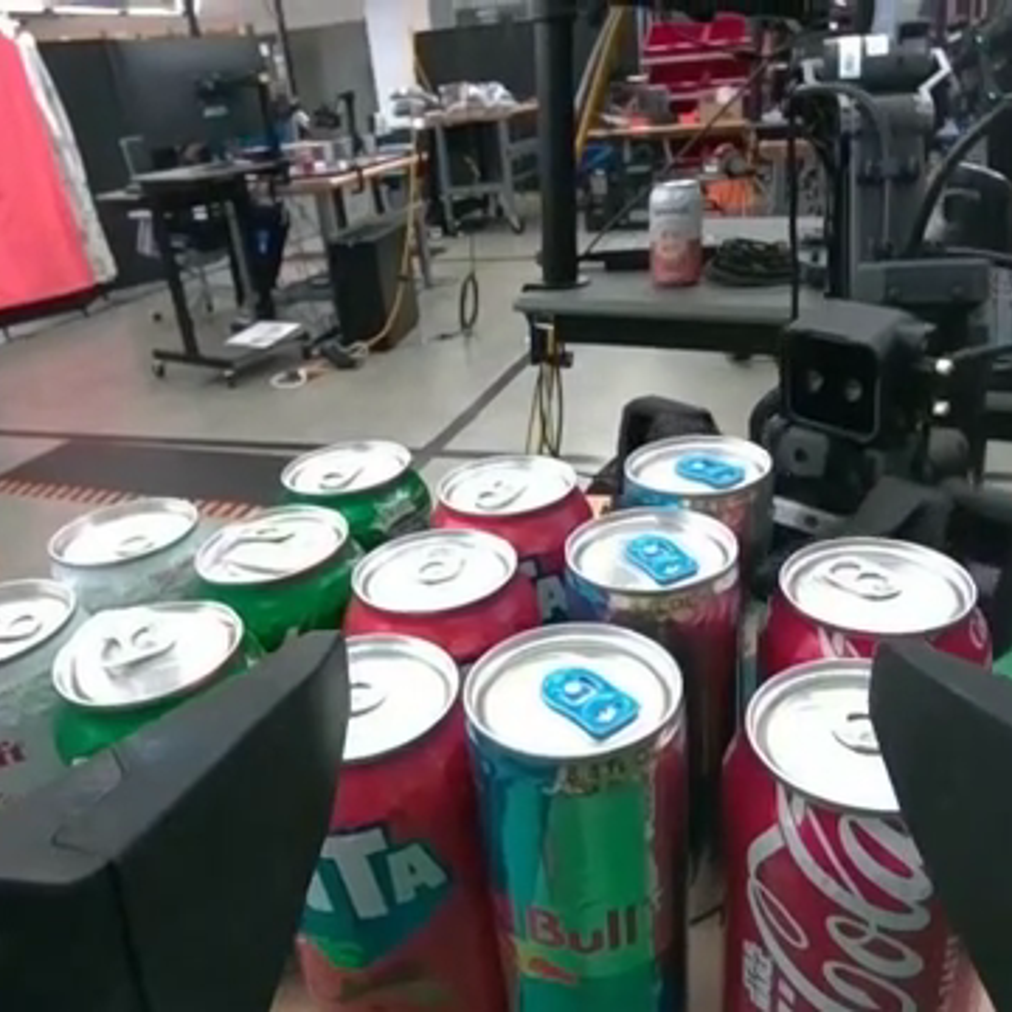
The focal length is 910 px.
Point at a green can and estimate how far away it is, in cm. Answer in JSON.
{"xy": [147, 656], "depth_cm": 25.7}
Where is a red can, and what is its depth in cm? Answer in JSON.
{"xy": [442, 588], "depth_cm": 28.5}
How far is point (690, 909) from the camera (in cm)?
24.9
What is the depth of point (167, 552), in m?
0.327
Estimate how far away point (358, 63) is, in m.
4.978
